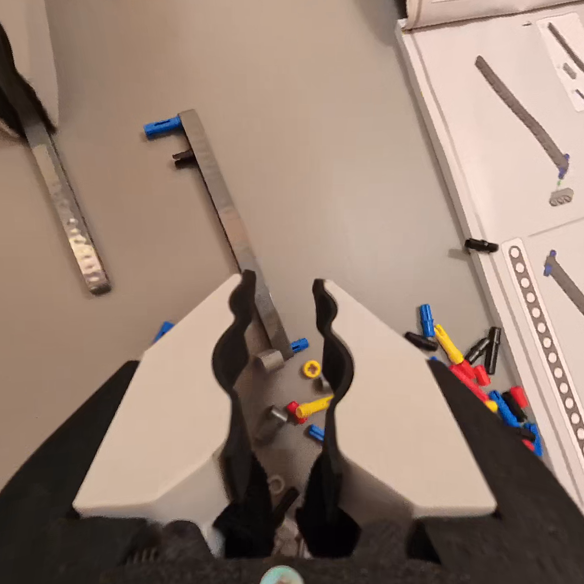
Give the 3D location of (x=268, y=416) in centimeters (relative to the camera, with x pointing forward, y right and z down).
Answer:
(16.7, -1.1, 5.6)

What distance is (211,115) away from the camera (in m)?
0.189

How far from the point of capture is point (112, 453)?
0.069 meters

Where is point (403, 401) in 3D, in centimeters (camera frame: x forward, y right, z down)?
(8.1, 2.4, 2.4)

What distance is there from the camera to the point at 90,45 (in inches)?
7.18

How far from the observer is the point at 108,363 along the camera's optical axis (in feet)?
0.522

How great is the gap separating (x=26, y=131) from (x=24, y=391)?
0.351ft

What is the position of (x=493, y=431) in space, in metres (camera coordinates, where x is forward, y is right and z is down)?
(0.074, 0.039, 0.028)

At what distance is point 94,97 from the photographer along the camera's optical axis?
0.179 m

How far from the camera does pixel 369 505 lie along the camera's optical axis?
65 mm

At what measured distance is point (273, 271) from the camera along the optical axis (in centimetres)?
18.1

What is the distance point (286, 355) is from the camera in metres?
0.169

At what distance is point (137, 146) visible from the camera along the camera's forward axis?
17.9cm
